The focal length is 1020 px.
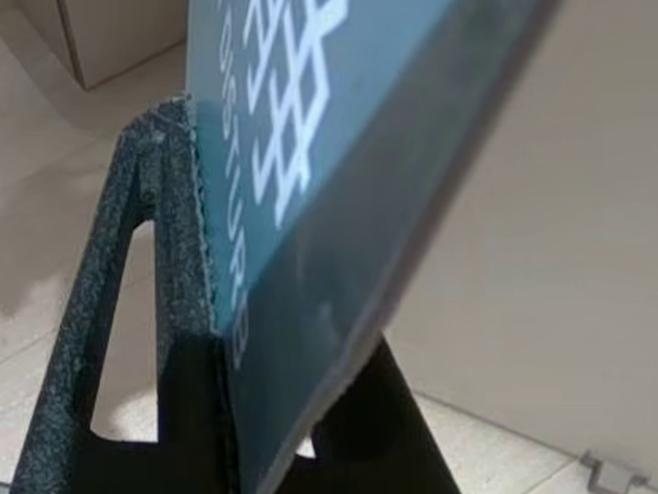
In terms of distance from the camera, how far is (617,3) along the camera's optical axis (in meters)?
0.556

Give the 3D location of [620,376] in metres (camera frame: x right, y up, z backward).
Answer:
(0.214, -0.097, -0.848)

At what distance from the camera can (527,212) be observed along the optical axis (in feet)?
2.382

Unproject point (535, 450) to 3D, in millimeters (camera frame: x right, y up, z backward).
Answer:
(179, -184, -1001)

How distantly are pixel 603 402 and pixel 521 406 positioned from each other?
0.269 ft

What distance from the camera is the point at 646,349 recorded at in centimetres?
80.6

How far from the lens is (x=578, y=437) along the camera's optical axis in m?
0.961

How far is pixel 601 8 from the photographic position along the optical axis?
22.09 inches

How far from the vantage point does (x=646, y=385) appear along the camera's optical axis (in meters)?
0.846

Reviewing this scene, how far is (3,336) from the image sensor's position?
1.052 meters

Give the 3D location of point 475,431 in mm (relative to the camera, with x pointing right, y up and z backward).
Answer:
(127, -170, -1008)

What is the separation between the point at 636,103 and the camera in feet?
1.993

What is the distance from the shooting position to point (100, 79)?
4.011ft
